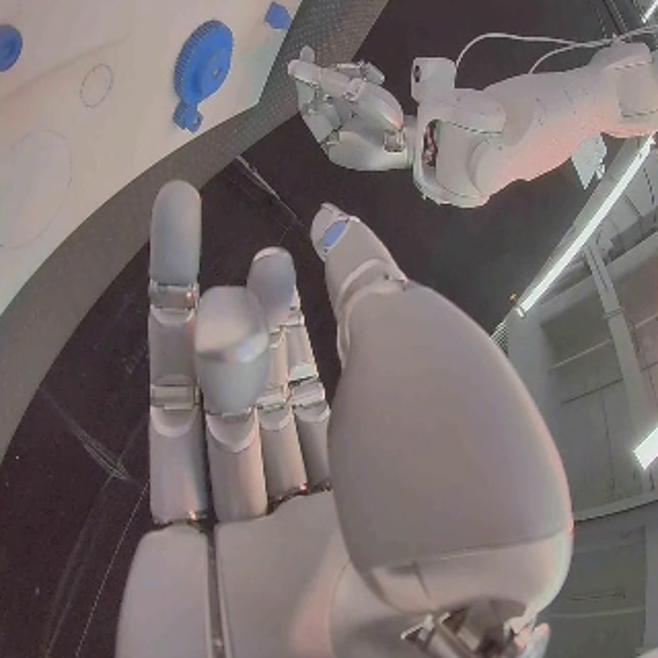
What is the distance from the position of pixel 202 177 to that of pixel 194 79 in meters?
0.181

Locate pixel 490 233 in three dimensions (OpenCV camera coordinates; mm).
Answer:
(643, -310, 965)

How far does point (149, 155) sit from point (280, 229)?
87.1cm

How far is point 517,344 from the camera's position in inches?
87.29

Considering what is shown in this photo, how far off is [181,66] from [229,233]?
0.801 m

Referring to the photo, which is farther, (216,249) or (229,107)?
(216,249)

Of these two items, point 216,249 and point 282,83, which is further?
point 216,249

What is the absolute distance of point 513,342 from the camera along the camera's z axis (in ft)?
7.191

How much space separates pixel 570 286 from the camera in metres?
2.230

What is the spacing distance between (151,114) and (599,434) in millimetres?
3416

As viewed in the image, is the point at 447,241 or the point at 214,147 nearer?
the point at 214,147

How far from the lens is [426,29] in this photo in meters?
0.546

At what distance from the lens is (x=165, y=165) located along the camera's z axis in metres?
0.241

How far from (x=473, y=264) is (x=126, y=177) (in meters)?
1.151

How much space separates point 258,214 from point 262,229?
48 millimetres

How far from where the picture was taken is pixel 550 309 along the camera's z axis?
7.760ft

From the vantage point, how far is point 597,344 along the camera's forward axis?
1945 mm

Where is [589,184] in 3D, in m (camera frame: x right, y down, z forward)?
(1.093, -0.501, 0.782)

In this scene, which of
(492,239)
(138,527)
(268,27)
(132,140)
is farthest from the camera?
(492,239)

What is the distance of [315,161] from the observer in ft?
3.118

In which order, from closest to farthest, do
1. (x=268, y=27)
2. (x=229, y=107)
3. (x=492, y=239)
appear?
(x=268, y=27) → (x=229, y=107) → (x=492, y=239)

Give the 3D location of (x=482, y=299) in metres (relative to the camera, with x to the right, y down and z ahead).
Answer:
(0.673, -0.105, 1.100)

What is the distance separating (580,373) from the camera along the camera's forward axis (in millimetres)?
2160
